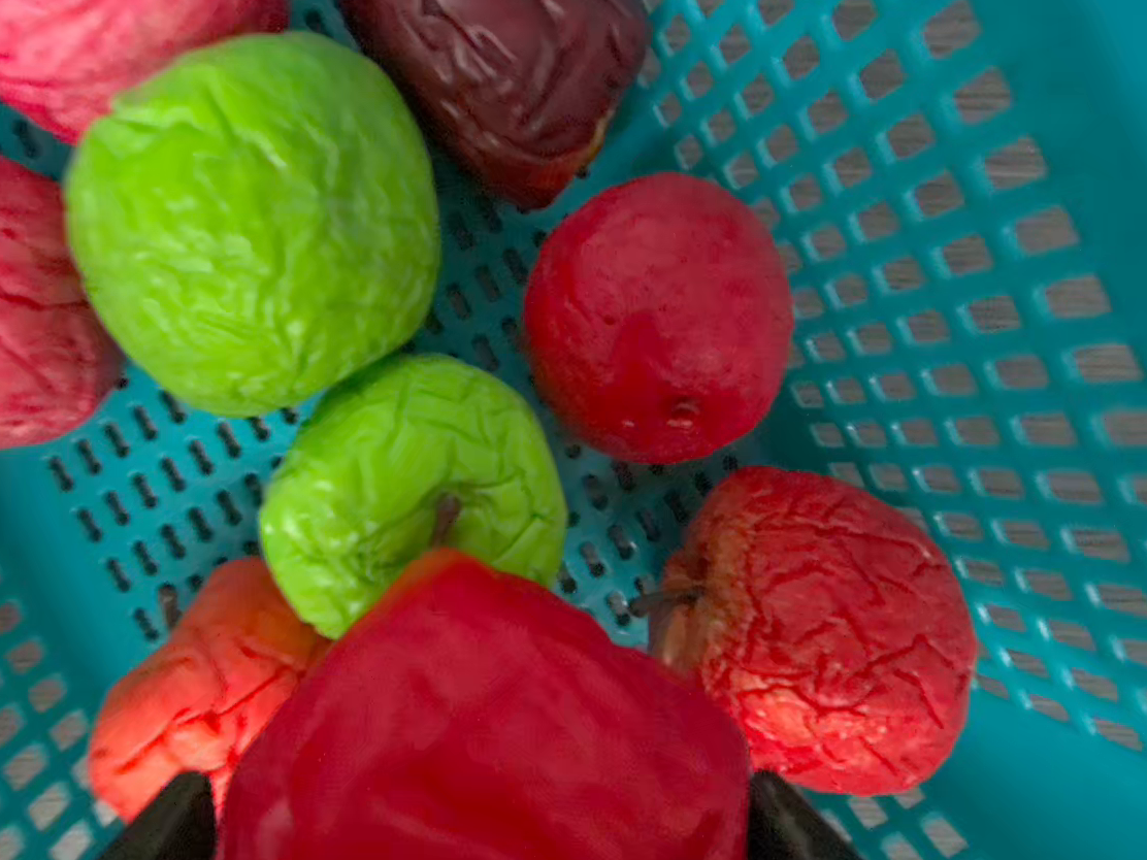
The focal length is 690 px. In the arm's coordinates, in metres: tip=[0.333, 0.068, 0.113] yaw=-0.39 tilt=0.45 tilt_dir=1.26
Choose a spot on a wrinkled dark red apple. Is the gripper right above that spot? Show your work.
Wrinkled dark red apple: pixel (486, 803)
Where the gripper would land: (500, 802)
Gap right in the picture ~ -0.001 m
Gap up in the picture ~ 0.014 m
Picture right, in the arm's axes = (cos(yaw), sin(yaw)) = (cos(-0.39), sin(-0.39)) = (0.925, -0.380)
Picture up, in the arm's axes = (-sin(yaw), cos(yaw)) = (0.380, 0.925)
Move = gap right * picture right + gap up * picture up = -0.001 * (0.925, -0.380) + 0.014 * (0.380, 0.925) = (0.004, 0.013) m
New position = tip + move = (0.333, 0.068) + (0.004, 0.013) = (0.337, 0.081) m
Distance to move = sqrt(0.004**2 + 0.013**2) = 0.014 m
Lined up (within 0.02 m)? 0.014 < 0.02, so yes
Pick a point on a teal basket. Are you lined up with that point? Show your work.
Teal basket: pixel (1085, 211)
Where the gripper would land: (500, 802)
Gap right in the picture ~ 0.080 m
Gap up in the picture ~ 0.077 m
Picture right, in the arm's axes = (cos(yaw), sin(yaw)) = (cos(-0.39), sin(-0.39)) = (0.925, -0.380)
Picture up, in the arm's axes = (-sin(yaw), cos(yaw)) = (0.380, 0.925)
Move = gap right * picture right + gap up * picture up = 0.080 * (0.925, -0.380) + 0.077 * (0.380, 0.925) = (0.103, 0.041) m
New position = tip + move = (0.333, 0.068) + (0.103, 0.041) = (0.436, 0.109) m
Distance to move = sqrt(0.103**2 + 0.041**2) = 0.111 m
Lined up (within 0.02 m)? 0.111 >= 0.02, so no
